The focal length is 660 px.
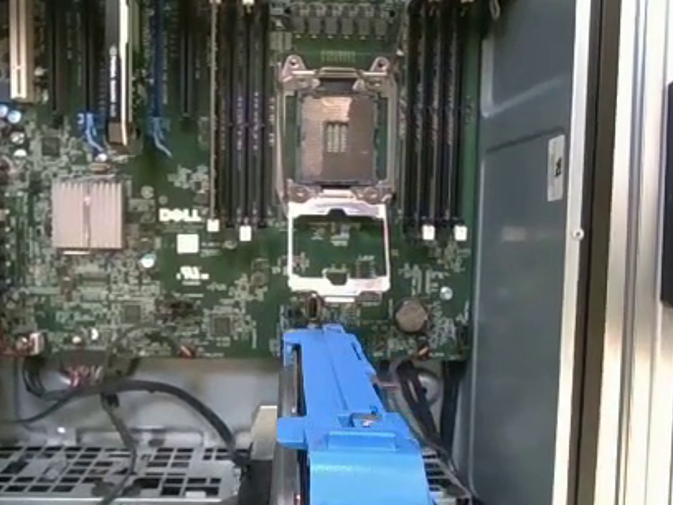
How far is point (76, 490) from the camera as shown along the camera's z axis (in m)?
0.353

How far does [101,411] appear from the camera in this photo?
1.415ft

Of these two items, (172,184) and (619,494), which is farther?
(619,494)

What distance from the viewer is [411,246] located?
17.35 inches

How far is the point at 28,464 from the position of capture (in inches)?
15.30

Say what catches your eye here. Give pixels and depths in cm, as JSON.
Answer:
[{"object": "motherboard", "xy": [244, 132], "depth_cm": 41.8}]

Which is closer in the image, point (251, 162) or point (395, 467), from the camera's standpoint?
point (395, 467)

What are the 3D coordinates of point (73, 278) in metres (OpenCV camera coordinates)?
(-0.173, 0.017, 0.415)

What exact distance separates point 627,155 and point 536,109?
0.165m

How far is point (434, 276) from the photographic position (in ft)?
1.460

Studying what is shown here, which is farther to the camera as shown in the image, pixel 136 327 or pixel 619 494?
pixel 619 494

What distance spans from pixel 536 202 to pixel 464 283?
111 millimetres

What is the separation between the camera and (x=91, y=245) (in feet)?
1.340

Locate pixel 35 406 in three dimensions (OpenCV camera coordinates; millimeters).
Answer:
(-208, 106, 429)

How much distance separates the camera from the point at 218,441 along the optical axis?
435mm

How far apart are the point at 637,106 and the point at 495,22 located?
0.428 feet

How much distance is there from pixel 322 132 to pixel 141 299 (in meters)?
0.161

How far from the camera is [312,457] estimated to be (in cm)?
11.1
